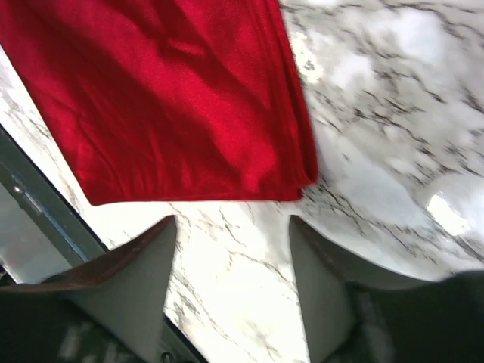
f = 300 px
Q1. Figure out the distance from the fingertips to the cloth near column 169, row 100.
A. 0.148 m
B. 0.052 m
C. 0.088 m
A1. C. 0.088 m

